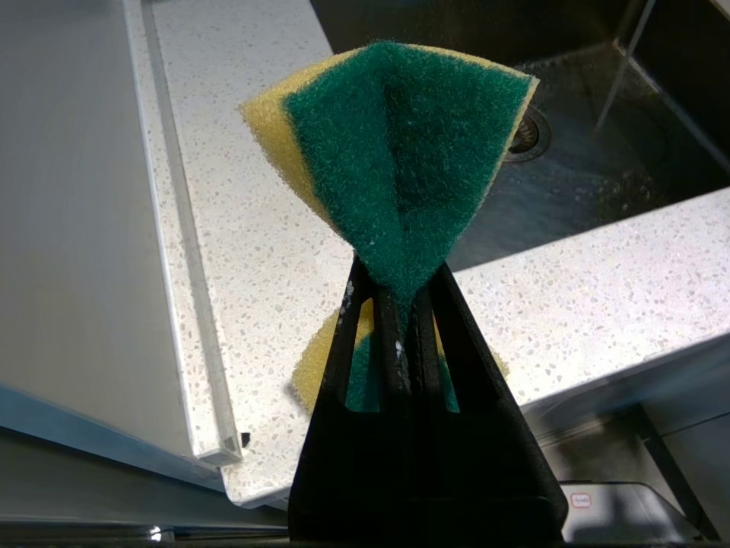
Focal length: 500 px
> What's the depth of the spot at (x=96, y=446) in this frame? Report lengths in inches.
7.2 inches
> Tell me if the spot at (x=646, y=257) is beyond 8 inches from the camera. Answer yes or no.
yes
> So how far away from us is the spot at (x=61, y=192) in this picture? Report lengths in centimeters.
19.7 centimeters
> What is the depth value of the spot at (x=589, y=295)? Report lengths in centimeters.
34.1 centimeters
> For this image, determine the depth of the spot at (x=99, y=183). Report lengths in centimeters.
24.6 centimeters
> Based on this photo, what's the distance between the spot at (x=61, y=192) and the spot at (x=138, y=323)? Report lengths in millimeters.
71 millimeters
